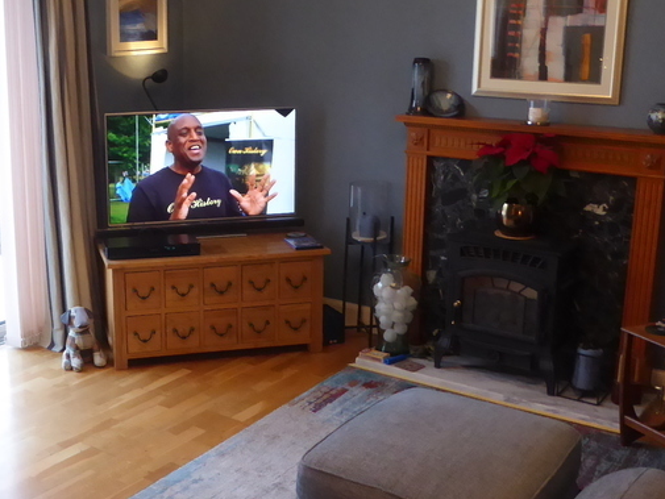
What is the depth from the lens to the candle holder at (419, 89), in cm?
451.6
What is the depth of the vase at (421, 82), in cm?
451.6
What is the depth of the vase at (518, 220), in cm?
422.6
